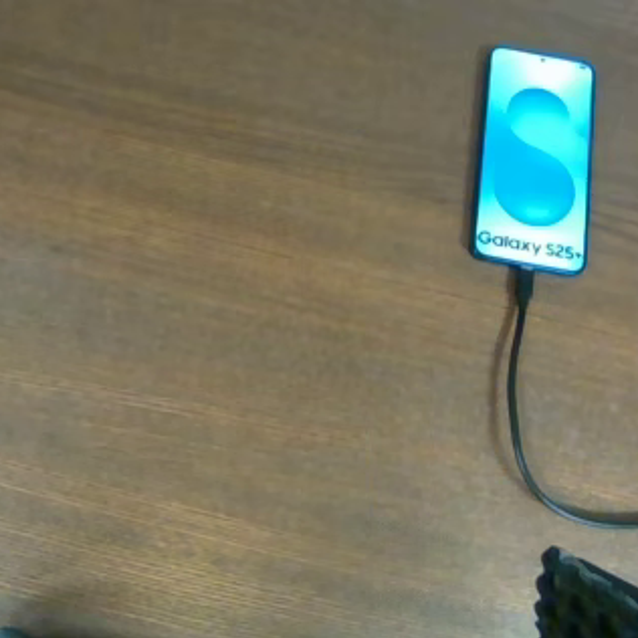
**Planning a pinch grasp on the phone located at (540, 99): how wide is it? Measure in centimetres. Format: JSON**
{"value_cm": 7.4}

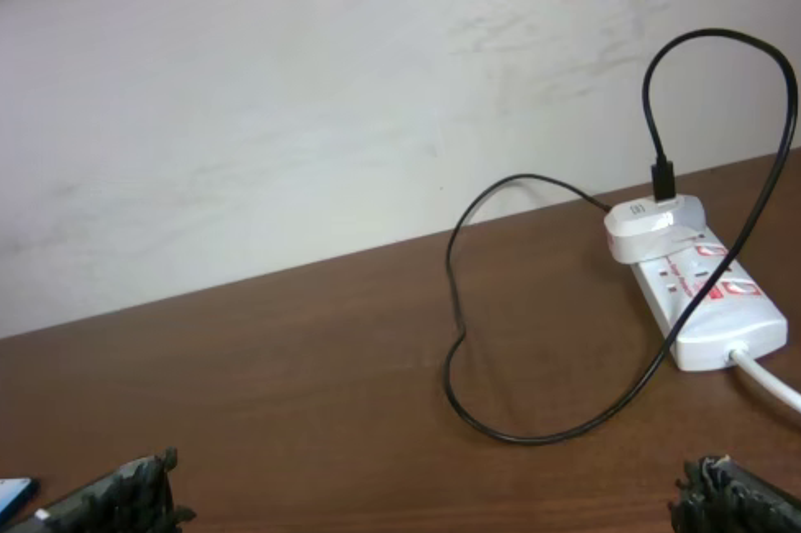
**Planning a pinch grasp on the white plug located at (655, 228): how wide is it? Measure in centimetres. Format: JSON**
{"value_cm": 4.5}

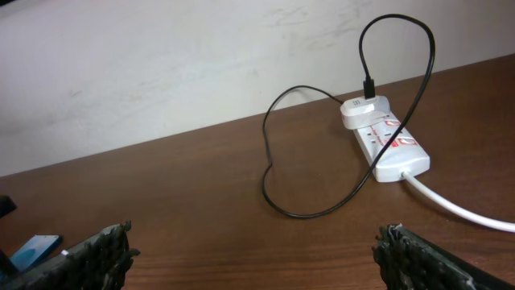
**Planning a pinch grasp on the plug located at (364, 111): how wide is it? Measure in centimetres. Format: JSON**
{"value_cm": 4.6}

